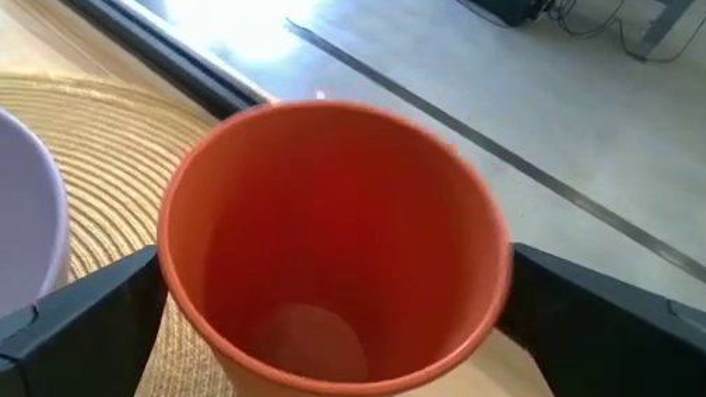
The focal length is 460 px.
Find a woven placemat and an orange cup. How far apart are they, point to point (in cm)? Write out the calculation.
Woven placemat: pixel (118, 133), depth ≈ 26.1 cm
Orange cup: pixel (333, 236), depth ≈ 14.9 cm
Offset across the image ≈ 12.4 cm
Depth offset = 26.1 - 14.9 = 11.2 cm
Straight-line distance = sqrt(offset across the image^2 + depth offset^2) = sqrt(12.4^2 + 11.2^2) = 16.7 cm
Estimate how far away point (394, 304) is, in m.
0.14
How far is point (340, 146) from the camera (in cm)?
12.4
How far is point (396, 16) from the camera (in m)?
2.19
